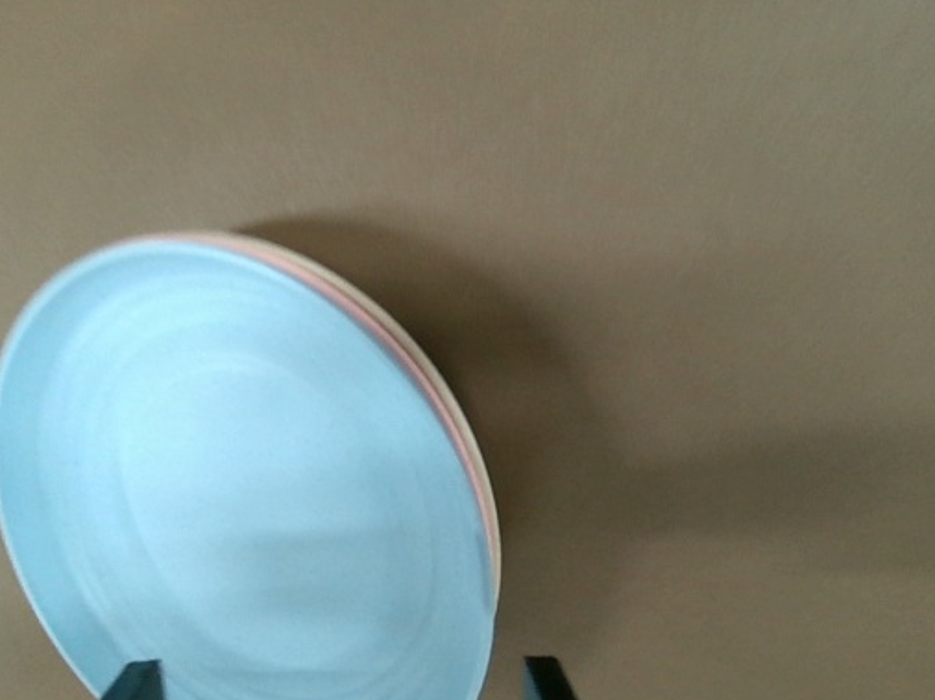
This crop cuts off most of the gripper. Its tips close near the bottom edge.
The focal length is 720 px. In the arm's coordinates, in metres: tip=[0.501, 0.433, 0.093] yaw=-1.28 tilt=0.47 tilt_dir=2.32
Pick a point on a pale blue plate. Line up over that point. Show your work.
Pale blue plate: at (239, 529)
Where the gripper would land: (448, 544)
Offset right in the image ~ -0.081 m
Offset up in the image ~ -0.011 m, after correcting for the viewing angle (in raw pixels, the point is above the landing spot)
Image right, in the arm's axes = (cos(yaw), sin(yaw)) = (cos(-1.28), sin(-1.28)) = (0.287, -0.958)
Image up, in the arm's axes = (-sin(yaw), cos(yaw)) = (0.958, 0.287)
Move = offset right * image right + offset up * image up = -0.081 * (0.287, -0.958) + (-0.011) * (0.958, 0.287) = (-0.034, 0.074) m
Goal = tip + move = (0.501, 0.433) + (-0.034, 0.074) = (0.467, 0.507) m
Distance to move = sqrt((-0.034)**2 + 0.074**2) = 0.081 m
Lined up already (within 0.02 m)? 0.081 >= 0.02, so no
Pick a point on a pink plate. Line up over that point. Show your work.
Pink plate: at (446, 414)
Where the gripper would land: (448, 544)
Offset right in the image ~ 0.001 m
Offset up in the image ~ 0.045 m
Image right, in the arm's axes = (cos(yaw), sin(yaw)) = (cos(-1.28), sin(-1.28)) = (0.287, -0.958)
Image up, in the arm's axes = (-sin(yaw), cos(yaw)) = (0.958, 0.287)
Move = offset right * image right + offset up * image up = 0.001 * (0.287, -0.958) + 0.045 * (0.958, 0.287) = (0.043, 0.012) m
Goal = tip + move = (0.501, 0.433) + (0.043, 0.012) = (0.544, 0.445) m
Distance to move = sqrt(0.043**2 + 0.012**2) = 0.045 m
Lined up already (within 0.02 m)? 0.045 >= 0.02, so no
